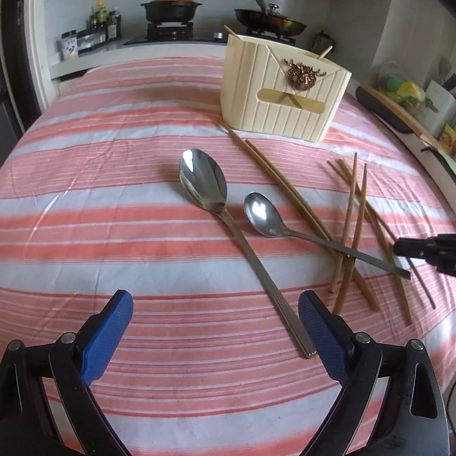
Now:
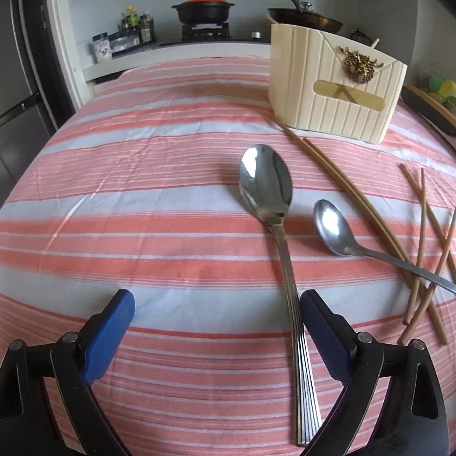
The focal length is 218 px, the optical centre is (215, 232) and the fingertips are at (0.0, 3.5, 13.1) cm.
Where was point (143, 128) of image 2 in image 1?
[107, 130]
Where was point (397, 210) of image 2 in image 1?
[327, 199]
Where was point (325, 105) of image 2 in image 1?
[267, 110]
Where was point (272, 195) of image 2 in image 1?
[211, 190]
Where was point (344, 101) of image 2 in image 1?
[286, 105]
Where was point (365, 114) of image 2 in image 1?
[305, 117]
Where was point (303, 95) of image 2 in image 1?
[248, 102]
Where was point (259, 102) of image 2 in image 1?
[211, 105]
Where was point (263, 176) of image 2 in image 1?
[201, 174]
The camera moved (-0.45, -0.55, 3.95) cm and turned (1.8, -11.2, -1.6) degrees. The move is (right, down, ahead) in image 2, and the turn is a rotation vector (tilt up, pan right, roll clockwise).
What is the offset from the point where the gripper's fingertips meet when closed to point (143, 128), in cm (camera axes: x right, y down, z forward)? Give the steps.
Match in image 1: (107, 130)
Lens distortion: too large to triangulate
Depth by eye: about 23.1 cm
Right of the camera: about -8.7 cm
Down from the camera: about -12.7 cm
From the fingertips = (right, down, depth) - fingertips = (-8.7, -12.7, 23.1) - (0.0, 3.5, 13.1) = (-8.7, -16.2, 10.0) cm
Between the fingers? no
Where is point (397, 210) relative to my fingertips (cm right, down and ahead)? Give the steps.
Match in image 1: (327, 199)
Lens distortion: too large to triangulate
Depth by eye: about 14.8 cm
Right of the camera: about 16.9 cm
Down from the camera: about -2.0 cm
From the fingertips = (right, down, depth) - fingertips = (16.9, -2.0, 14.8) - (0.0, 3.5, 13.1) = (16.9, -5.5, 1.7) cm
Between the fingers? no
